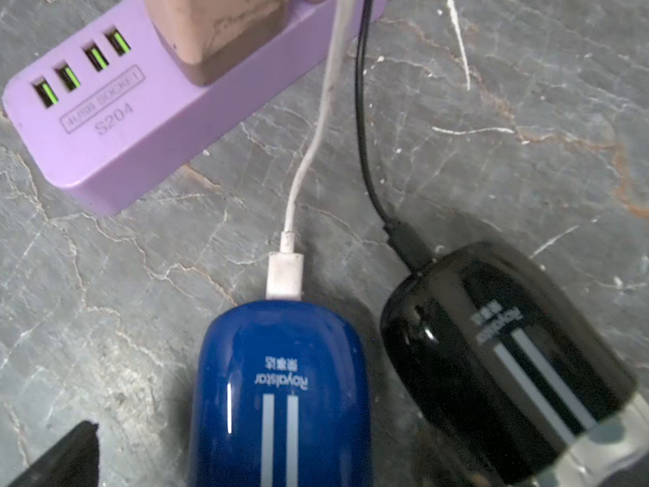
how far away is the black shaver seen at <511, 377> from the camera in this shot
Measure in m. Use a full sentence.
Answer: Along the camera's viewing axis, the black shaver seen at <511, 377> is 0.10 meters out.
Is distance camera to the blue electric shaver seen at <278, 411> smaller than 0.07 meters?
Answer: no
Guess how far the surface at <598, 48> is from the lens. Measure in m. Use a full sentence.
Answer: Measured from the camera, the surface at <598, 48> is 0.17 meters away.
